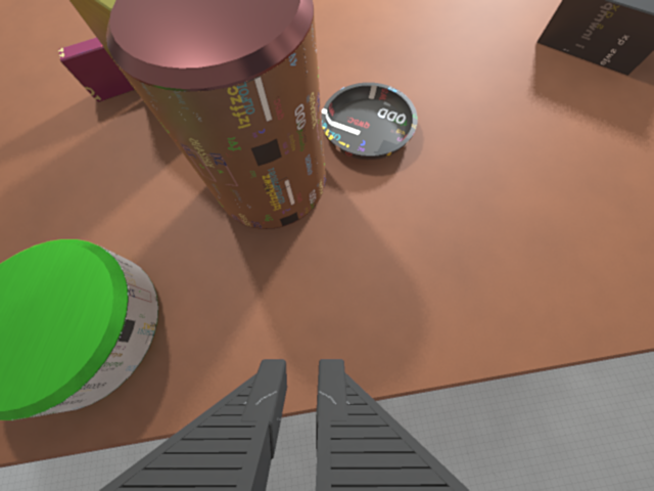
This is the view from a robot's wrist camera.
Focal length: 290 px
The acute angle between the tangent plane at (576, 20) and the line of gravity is 0 deg.
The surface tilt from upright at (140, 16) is 90 deg.
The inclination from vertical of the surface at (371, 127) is 90 deg.
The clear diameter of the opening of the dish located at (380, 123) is 6.2 cm.
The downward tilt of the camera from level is 68 deg.
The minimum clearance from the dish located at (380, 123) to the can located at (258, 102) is 1.1 cm.
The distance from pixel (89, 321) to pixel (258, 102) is 12.6 cm.
